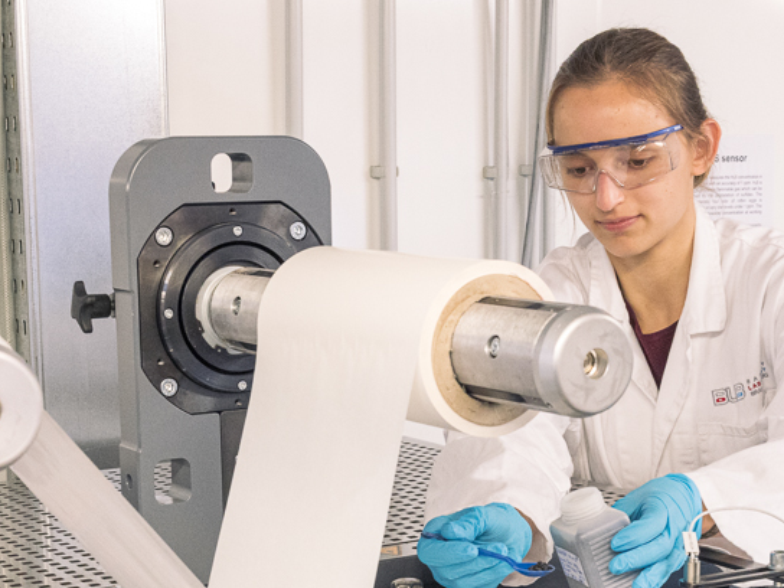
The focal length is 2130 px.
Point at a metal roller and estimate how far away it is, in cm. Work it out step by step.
Pixel: (480, 346)
Opposite edges: (195, 303), (631, 368)
Size in pixels = sqrt((631 - 195)^2 + (368 - 303)^2) = 441 px
True size: about 27.7 cm
Depth = focal length * true size / size in pixels = 2130 * 27.7 / 441 = 133.8 cm
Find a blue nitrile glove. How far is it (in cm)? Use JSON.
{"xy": [656, 532], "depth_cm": 179.4}
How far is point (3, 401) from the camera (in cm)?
124.6
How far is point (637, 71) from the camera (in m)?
2.42
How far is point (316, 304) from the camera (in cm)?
152.2
